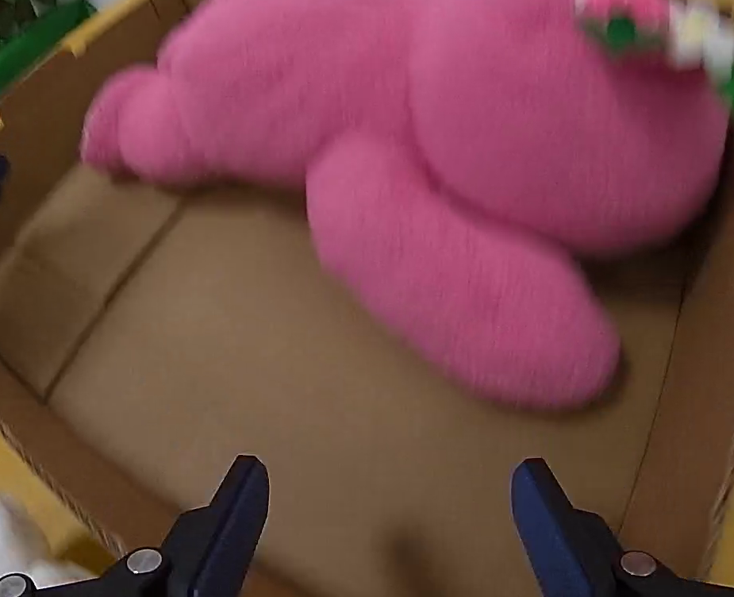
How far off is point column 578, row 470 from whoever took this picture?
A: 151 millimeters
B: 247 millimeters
A
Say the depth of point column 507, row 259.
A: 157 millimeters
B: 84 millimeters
A
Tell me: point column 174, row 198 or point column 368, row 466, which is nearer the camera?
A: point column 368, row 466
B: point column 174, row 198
A
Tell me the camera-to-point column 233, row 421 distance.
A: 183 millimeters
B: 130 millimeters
A
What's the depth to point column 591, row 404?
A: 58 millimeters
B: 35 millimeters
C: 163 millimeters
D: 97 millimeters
C
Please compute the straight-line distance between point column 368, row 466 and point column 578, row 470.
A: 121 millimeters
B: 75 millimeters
B
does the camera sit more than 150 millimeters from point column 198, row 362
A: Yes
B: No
A
